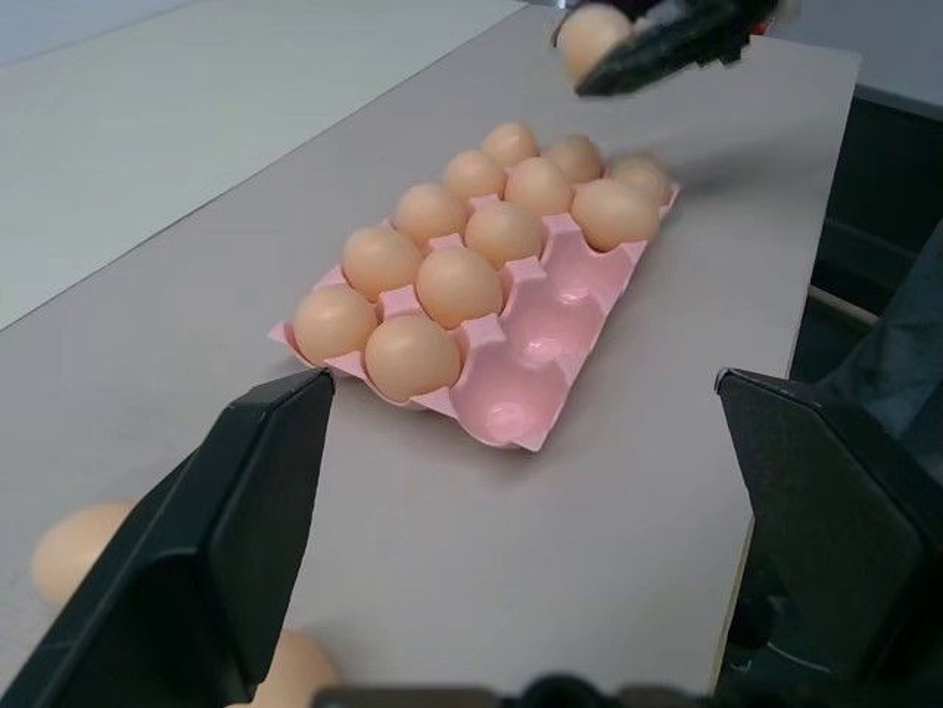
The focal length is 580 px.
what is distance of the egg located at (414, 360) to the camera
9.3 inches

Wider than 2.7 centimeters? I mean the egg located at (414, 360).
yes

